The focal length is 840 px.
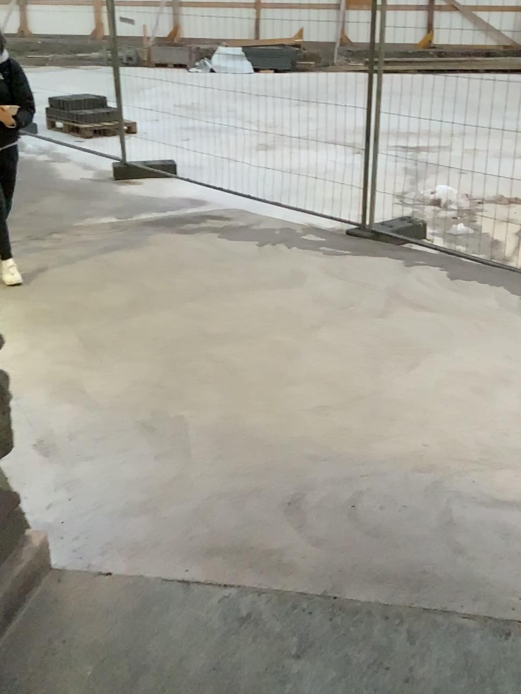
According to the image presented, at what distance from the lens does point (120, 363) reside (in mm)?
3927

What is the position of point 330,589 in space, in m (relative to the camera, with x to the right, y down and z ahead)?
(0.18, 0.64, 2.21)

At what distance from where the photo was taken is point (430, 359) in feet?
12.7

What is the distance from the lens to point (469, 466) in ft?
9.44

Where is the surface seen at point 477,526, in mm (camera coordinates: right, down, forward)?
(649, 536, 2507)

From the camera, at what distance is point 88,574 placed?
2289 mm

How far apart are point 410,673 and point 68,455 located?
1.55 meters

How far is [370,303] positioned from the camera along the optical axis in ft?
15.5

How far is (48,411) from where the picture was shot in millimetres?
3397

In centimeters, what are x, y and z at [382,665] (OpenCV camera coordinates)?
(28, 73, 193)

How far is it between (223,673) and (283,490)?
874 mm

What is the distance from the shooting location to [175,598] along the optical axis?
2187mm

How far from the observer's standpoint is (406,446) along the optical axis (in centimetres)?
303

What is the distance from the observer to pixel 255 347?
4079 mm
